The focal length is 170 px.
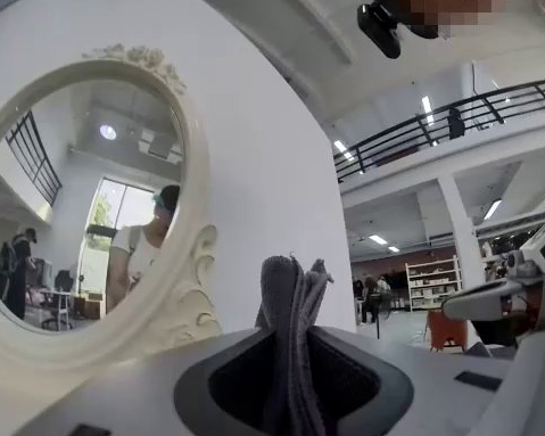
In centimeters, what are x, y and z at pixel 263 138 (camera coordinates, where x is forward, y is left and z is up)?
(62.7, 3.7, 29.9)

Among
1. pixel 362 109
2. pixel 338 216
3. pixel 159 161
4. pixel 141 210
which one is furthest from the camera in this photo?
pixel 362 109

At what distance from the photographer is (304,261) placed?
0.577 m

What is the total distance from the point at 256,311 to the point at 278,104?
913mm

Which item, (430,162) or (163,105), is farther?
(430,162)

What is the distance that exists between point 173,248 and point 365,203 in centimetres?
319.0

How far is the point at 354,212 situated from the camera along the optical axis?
129.40 inches

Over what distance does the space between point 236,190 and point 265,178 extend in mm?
136

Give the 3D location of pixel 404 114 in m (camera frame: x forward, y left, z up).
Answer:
(3.688, -3.532, 3.014)

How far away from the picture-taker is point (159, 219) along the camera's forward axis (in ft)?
1.025

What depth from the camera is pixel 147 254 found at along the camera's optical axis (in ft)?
0.885

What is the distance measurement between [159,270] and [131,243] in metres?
0.086

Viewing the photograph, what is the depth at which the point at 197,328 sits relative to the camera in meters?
0.270

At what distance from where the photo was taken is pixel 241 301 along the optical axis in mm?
384

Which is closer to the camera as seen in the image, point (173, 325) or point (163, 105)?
point (173, 325)

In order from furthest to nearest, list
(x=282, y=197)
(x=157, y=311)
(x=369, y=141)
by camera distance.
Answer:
(x=369, y=141), (x=282, y=197), (x=157, y=311)

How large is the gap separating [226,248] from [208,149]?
24.9 centimetres

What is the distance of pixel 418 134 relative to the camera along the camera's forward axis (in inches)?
95.57

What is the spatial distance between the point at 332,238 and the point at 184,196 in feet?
2.118

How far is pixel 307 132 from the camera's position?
94.1cm

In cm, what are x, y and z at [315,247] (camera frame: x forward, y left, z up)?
(64.9, -16.9, -11.5)

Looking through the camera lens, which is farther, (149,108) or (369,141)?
(369,141)

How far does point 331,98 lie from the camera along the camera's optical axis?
13.101ft
